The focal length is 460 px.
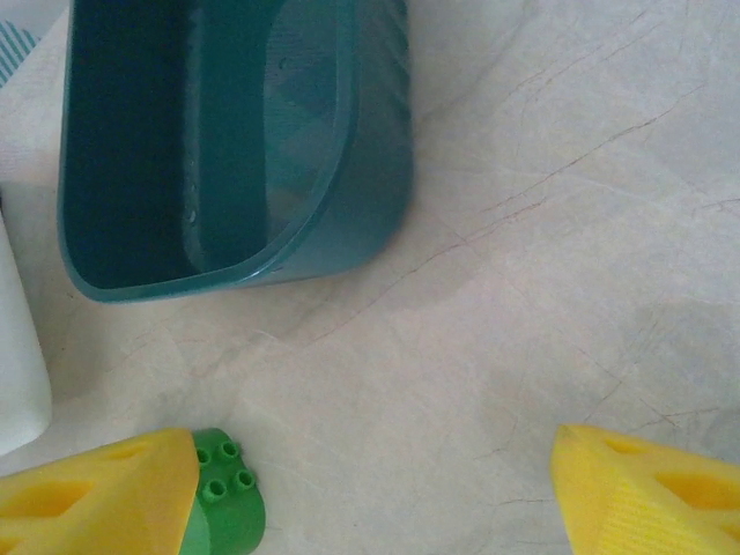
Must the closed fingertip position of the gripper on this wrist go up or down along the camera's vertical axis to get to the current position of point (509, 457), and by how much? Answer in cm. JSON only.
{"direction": "down", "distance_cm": 2.5}

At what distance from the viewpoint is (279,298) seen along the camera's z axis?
0.216 metres

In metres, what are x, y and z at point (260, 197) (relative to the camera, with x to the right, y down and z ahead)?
(-0.051, -0.040, 0.224)

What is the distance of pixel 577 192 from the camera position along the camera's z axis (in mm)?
149

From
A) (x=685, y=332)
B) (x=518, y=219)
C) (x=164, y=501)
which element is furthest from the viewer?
(x=518, y=219)

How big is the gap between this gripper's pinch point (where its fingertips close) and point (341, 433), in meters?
0.101

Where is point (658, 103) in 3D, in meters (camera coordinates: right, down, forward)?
(0.091, -0.054, 0.139)

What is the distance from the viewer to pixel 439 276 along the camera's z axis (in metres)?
0.173

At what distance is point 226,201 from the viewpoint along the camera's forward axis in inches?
9.36

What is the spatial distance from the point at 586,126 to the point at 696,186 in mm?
38

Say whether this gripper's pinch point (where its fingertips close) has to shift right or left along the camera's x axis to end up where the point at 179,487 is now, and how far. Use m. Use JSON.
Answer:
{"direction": "left", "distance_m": 0.037}

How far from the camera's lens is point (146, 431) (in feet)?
0.855

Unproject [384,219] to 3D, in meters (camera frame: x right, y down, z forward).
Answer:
(0.007, -0.022, 0.163)

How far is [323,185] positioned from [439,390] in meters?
0.089

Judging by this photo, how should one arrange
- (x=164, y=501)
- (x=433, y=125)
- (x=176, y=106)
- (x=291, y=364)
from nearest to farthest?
(x=164, y=501) < (x=433, y=125) < (x=291, y=364) < (x=176, y=106)

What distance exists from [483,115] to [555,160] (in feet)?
0.109

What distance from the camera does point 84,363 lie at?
30.5cm

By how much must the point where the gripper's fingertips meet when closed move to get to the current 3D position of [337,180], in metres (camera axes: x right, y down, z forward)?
(-0.009, -0.062, 0.030)

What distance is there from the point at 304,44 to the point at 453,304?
14.8 centimetres

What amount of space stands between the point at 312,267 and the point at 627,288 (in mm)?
100

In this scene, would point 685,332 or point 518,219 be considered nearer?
point 685,332

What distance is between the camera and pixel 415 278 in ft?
0.584

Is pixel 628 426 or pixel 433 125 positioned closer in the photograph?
pixel 628 426

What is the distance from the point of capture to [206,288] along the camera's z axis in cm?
14.5

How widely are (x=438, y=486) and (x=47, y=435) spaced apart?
0.990ft

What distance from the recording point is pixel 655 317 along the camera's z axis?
0.134 meters

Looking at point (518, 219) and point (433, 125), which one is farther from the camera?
point (433, 125)
